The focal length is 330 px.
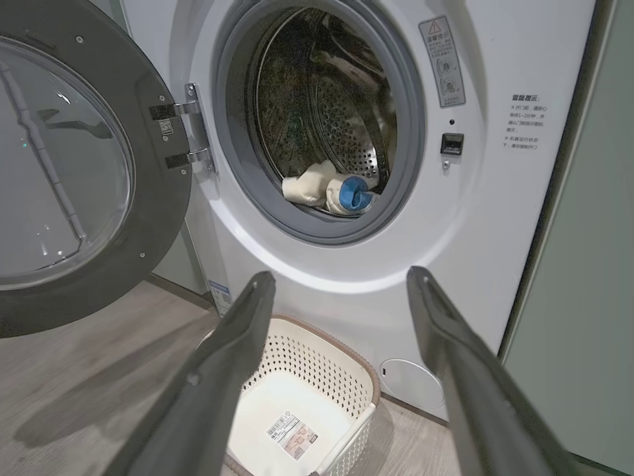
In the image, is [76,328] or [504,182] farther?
[76,328]

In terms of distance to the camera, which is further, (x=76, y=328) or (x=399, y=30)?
(x=76, y=328)

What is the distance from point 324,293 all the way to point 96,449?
502mm

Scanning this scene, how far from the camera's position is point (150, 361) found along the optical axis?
2.548 feet

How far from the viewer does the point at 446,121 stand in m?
0.333

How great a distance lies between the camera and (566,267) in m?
0.315

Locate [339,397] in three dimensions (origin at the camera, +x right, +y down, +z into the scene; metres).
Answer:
(0.040, 0.290, 0.583)

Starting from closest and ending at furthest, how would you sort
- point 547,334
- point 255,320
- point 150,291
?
point 255,320
point 547,334
point 150,291

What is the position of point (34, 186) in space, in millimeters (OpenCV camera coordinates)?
(-354, -64, 419)

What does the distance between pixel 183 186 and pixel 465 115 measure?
1.446ft

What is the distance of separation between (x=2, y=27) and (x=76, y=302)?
0.352 meters

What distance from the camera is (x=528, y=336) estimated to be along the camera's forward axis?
1.233 ft

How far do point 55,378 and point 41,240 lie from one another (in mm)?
504

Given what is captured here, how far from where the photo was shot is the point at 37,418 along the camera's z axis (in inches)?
26.16

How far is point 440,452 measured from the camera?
0.521 m

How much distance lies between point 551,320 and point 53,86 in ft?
2.122

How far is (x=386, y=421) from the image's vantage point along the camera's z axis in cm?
57.8

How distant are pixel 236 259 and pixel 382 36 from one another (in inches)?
18.25

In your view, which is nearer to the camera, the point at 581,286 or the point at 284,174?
the point at 581,286

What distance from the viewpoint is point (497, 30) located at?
0.847 ft

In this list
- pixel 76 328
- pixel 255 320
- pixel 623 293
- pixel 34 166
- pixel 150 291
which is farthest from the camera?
pixel 150 291

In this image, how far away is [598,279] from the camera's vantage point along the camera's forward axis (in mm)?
303

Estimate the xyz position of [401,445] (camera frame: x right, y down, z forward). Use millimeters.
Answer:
(145, 356, 538)
